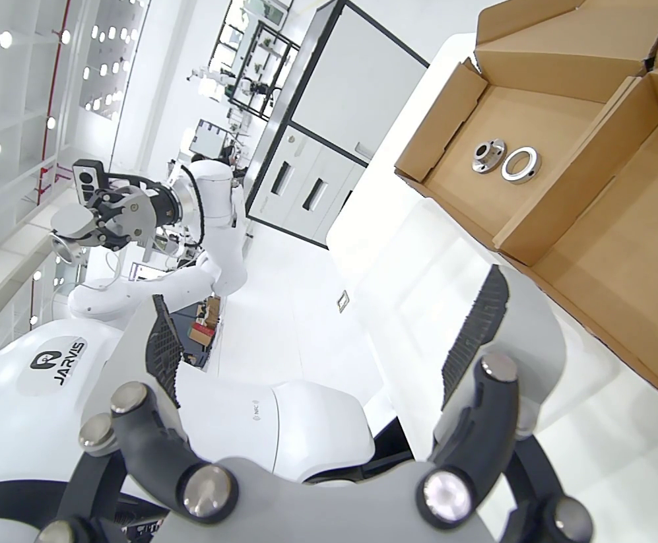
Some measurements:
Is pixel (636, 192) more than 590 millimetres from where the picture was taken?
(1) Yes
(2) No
(2) No
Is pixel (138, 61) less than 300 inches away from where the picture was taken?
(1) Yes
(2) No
(1) Yes
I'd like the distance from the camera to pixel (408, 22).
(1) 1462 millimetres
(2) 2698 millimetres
(2) 2698 millimetres
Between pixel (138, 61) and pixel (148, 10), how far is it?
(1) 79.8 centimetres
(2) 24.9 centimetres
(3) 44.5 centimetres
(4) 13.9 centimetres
(1) 79.8 centimetres
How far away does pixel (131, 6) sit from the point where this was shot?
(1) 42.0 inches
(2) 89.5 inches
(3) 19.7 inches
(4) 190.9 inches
(4) 190.9 inches
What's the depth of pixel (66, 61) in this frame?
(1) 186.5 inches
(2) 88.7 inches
(1) 186.5 inches
